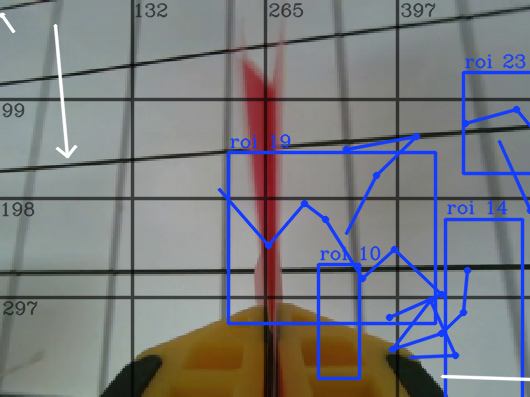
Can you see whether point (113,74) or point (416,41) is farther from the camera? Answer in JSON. {"answer": "point (113,74)"}
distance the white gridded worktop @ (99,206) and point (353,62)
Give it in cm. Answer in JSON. {"answer_cm": 25.6}
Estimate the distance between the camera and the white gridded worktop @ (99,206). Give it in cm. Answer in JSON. {"answer_cm": 29.3}
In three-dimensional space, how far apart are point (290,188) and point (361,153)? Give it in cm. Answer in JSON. {"answer_cm": 6.2}
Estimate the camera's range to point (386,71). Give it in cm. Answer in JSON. {"answer_cm": 26.8}
